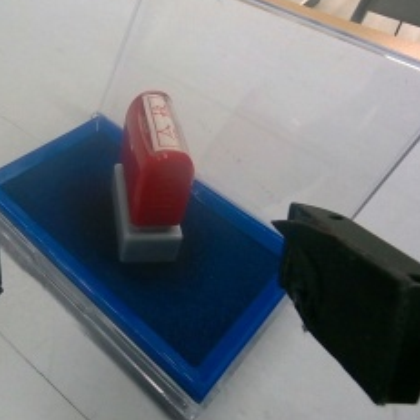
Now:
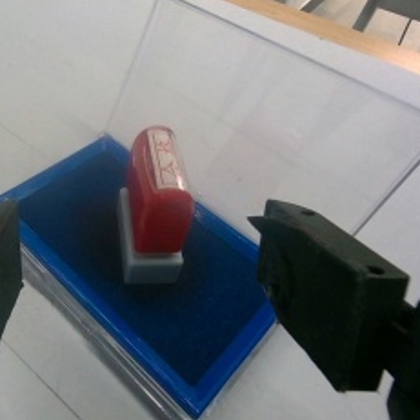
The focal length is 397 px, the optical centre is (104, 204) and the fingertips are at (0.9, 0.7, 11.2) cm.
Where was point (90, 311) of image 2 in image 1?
[85, 292]
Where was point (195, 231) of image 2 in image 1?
[195, 209]
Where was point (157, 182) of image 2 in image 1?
[153, 144]
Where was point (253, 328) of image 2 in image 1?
[258, 307]
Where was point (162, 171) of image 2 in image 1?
[159, 134]
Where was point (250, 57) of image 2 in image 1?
[245, 42]
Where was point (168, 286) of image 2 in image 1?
[167, 264]
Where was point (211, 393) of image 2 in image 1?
[216, 374]
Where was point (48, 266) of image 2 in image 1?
[39, 246]
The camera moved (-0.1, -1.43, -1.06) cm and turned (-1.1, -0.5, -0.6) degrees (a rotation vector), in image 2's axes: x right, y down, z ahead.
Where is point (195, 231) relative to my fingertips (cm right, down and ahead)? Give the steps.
Same point in image 1: (195, 209)
Lens distortion: small
Without the rotation = (195, 209) rotated by (1.1, 0.5, 0.6) degrees = (199, 202)
Disparity in y = 202 - 231 = -29 px
Pixels from centre = 202 - 204 = -2 px
Depth = (focal length × move down - pixels from centre × move ahead) / disparity = (397 × (-1.43) - (-2) × (-1.06)) / (-29) = (-567.71 - 2.12) / (-29) = -569.83 / (-29) = 19.6 cm
Right of the camera = (x - centre x) × depth / focal length = (195 - 104) × 19.6 / 397 = 4.5 cm
Down from the camera = (y - centre y) × depth / focal length = (231 - 204) × 19.6 / 397 = 1.3 cm
Offset = (right, down, depth) - fingertips = (4.5, 1.3, 19.6) - (0.9, 0.7, 11.2) = (3.6, 0.6, 8.4) cm
Between the fingers? no
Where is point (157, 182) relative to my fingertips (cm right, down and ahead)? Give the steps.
Same point in image 1: (153, 144)
Lens distortion: small
Without the rotation = (153, 144) rotated by (1.1, 0.5, 0.6) degrees = (157, 137)
Disparity in y = 137 - 182 = -45 px
Pixels from centre = 137 - 204 = -67 px
Depth = (focal length × move down - pixels from centre × move ahead) / disparity = (397 × (-1.43) - (-67) × (-1.06)) / (-45) = (-567.71 - 71.02) / (-45) = -638.73 / (-45) = 14.2 cm
Right of the camera = (x - centre x) × depth / focal length = (157 - 104) × 14.2 / 397 = 1.9 cm
Down from the camera = (y - centre y) × depth / focal length = (182 - 204) × 14.2 / 397 = -0.8 cm
Offset = (right, down, depth) - fingertips = (1.9, -0.8, 14.2) - (0.9, 0.7, 11.2) = (1.0, -1.5, 3.0) cm
Between the fingers? no
